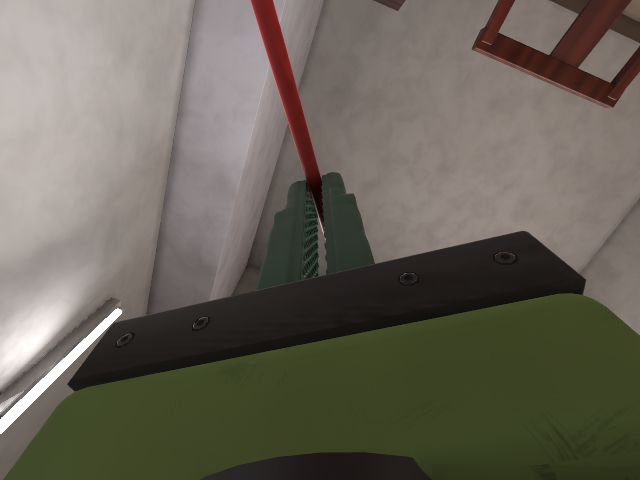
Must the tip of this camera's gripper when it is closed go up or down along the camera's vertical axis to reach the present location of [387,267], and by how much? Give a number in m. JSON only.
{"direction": "down", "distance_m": 0.033}

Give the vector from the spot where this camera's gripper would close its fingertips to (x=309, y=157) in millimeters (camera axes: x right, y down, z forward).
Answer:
(-5, -17, -20)

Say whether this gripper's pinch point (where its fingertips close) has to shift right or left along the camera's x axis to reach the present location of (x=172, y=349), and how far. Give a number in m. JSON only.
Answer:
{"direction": "left", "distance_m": 0.033}

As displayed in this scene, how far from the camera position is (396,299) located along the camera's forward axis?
0.210ft

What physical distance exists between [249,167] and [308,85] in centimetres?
116.1

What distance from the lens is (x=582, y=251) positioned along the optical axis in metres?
2.609

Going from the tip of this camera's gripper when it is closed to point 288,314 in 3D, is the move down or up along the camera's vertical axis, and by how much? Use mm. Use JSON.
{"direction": "down", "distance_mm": 43}

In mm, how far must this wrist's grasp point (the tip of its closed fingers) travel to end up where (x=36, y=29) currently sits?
673

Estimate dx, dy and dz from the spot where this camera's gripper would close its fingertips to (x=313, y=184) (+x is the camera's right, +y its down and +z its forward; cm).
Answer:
(-0.3, -0.4, -1.3)

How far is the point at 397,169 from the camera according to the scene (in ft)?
7.765

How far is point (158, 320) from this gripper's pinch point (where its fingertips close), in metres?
0.121

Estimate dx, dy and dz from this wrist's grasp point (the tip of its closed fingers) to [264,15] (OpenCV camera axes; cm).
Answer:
(-2.3, -6.9, -5.3)

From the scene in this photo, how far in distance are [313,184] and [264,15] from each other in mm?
79

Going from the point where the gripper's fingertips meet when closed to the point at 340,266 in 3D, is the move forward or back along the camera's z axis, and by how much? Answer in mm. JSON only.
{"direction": "back", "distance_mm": 87}

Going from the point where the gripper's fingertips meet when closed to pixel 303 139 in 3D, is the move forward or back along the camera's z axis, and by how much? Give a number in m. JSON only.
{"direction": "back", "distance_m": 0.025}

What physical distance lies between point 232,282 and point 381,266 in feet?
7.002

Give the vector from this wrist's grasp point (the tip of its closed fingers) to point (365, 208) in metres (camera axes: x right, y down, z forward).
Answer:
(0.371, -0.230, 2.311)

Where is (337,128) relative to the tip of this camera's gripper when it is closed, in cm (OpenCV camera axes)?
(12.9, -79.5, 207.4)

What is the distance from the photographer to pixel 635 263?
2.301 meters

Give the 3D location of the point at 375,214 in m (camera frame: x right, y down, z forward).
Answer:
(0.455, -0.209, 2.513)
